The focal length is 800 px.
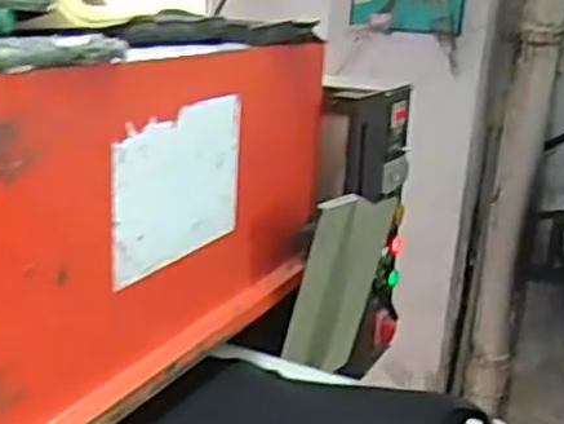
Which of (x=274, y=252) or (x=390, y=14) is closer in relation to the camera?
(x=274, y=252)

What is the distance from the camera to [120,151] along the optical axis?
74.8 centimetres

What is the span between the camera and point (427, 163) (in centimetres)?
200.3

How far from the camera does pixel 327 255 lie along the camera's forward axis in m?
1.090

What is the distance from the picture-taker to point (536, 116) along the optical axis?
192.9 cm

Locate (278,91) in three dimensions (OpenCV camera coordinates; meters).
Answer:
(-0.005, -0.155, 1.029)

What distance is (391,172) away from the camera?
131.8 cm

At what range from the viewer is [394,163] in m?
1.323

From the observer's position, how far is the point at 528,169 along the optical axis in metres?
1.986

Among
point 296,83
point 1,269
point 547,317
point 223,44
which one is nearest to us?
point 1,269

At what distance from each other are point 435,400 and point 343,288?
285 millimetres

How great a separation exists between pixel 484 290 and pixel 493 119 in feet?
1.475

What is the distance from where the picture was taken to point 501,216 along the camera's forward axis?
2021mm

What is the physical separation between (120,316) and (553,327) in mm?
1670

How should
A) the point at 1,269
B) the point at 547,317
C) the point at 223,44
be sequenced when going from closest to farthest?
the point at 1,269, the point at 223,44, the point at 547,317

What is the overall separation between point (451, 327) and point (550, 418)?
45.6 cm

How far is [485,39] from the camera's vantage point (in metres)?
1.853

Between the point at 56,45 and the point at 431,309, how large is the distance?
5.447ft

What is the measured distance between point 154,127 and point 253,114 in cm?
22.2

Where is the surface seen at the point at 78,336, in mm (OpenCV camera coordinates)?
(-188, 115, 739)

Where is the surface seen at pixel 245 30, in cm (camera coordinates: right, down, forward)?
(-4.4, -22.0, 97.1)

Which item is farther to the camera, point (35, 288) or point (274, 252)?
point (274, 252)

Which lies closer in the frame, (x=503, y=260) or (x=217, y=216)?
(x=217, y=216)
